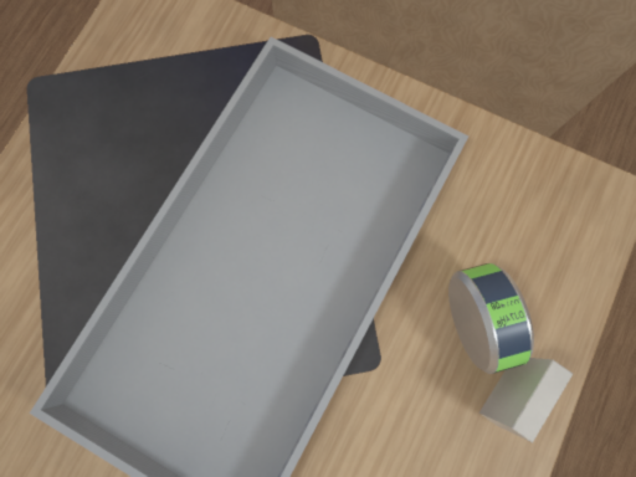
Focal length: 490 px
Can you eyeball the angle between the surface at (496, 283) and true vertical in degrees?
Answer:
Roughly 55 degrees
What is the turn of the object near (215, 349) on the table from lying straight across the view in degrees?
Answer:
Roughly 61 degrees
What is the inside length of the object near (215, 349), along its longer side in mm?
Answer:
Roughly 366 millimetres
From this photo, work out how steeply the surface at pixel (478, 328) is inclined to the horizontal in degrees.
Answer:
Roughly 90 degrees
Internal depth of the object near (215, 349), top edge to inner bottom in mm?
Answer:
Roughly 35 millimetres
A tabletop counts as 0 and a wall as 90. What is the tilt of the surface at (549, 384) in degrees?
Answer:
Roughly 0 degrees
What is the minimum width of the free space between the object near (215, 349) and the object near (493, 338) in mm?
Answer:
Roughly 42 millimetres
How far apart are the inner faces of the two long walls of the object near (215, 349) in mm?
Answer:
Roughly 190 millimetres
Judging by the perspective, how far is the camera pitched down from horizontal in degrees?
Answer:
Roughly 78 degrees
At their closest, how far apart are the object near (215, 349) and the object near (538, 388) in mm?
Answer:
Roughly 121 millimetres
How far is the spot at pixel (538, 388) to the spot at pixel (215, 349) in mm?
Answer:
Roughly 261 millimetres
